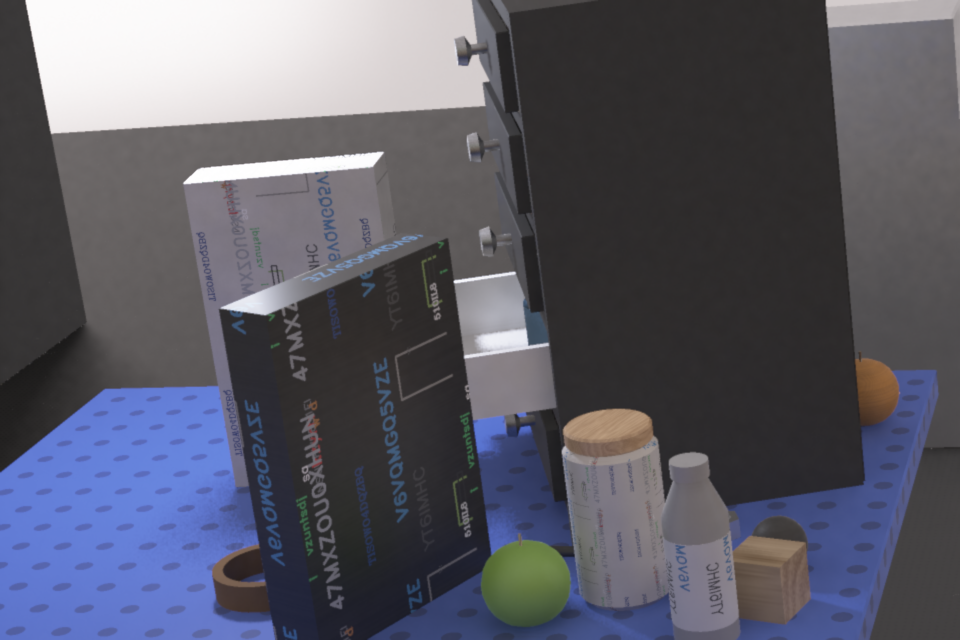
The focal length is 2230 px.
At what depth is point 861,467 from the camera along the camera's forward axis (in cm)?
199.3

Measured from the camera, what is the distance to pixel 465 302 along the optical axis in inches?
86.38

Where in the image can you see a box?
[358, 439]

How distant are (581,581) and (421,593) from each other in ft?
0.456

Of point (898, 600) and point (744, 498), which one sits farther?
point (898, 600)

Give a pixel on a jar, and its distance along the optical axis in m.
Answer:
(616, 508), 1.780 m

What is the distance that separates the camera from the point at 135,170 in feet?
21.334

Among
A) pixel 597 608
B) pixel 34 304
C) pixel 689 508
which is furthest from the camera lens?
pixel 34 304

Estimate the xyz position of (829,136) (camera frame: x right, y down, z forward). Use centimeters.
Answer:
(29.8, -15.6, 190.3)

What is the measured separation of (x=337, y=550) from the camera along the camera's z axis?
178.5 centimetres

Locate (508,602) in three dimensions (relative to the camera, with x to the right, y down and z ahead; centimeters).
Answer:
(2.3, 22.5, 177.6)

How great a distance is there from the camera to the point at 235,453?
2.182 meters

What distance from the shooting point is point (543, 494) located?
2.074 meters

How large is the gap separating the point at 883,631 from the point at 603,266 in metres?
1.330

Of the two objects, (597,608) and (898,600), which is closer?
(597,608)

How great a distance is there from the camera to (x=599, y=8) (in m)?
1.854

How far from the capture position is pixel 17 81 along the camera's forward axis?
15.667 ft

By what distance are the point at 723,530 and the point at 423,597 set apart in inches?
11.50

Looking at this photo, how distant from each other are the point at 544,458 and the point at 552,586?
0.950ft
